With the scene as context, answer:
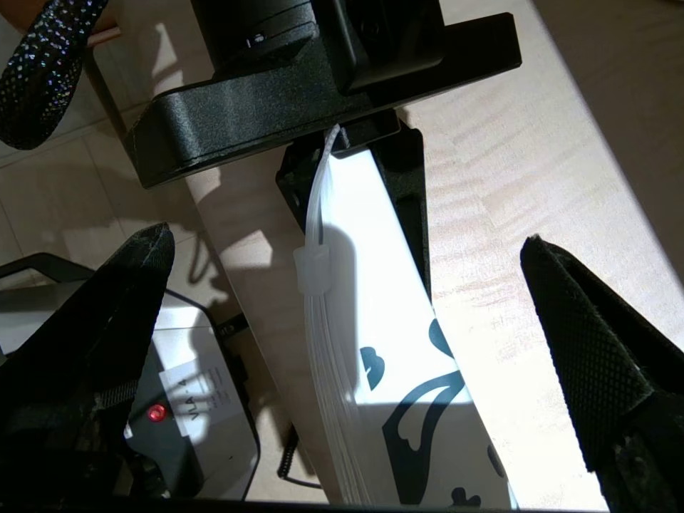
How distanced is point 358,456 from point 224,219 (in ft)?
0.485

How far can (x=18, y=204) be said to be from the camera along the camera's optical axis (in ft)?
3.133

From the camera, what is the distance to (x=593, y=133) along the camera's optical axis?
0.857ft

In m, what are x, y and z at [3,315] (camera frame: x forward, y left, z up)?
(0.663, 0.519, -0.091)

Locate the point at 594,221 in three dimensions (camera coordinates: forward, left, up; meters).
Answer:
(0.253, -0.135, 0.019)

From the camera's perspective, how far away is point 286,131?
11.1cm

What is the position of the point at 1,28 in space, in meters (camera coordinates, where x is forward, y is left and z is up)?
(1.023, 0.806, 0.542)

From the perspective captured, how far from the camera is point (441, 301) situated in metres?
0.234

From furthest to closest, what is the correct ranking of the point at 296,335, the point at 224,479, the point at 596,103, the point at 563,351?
the point at 224,479
the point at 596,103
the point at 296,335
the point at 563,351

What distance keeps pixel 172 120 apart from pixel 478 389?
19.2cm

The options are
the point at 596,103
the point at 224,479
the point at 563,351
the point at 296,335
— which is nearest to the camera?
the point at 563,351

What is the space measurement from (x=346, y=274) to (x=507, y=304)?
0.143 m

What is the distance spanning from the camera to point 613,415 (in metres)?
0.081

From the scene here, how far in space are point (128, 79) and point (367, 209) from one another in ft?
3.718

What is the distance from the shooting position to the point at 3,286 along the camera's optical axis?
71.3cm

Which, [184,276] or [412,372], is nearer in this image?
[412,372]

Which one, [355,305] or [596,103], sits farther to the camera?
[596,103]

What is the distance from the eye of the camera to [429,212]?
0.240 m

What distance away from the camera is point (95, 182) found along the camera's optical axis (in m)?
0.992

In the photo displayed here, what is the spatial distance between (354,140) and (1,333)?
75.9cm

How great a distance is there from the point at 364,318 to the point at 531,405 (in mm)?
152

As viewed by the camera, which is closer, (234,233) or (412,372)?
(412,372)

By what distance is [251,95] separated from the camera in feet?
0.348
